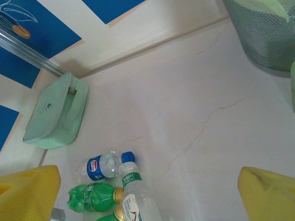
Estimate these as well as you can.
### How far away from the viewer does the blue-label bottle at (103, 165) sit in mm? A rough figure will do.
405

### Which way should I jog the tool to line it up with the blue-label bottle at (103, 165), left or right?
left

